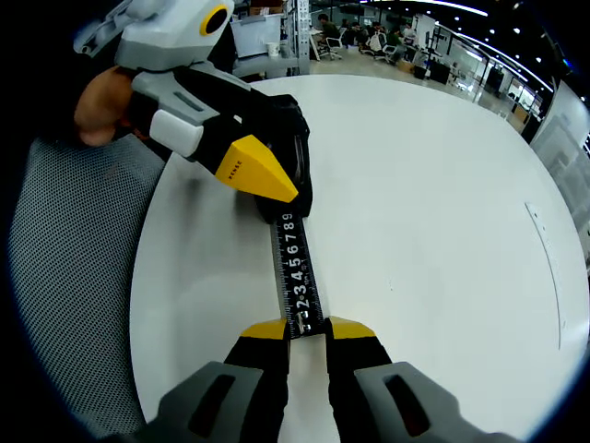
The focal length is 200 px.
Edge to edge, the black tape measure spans 23 millimeters.
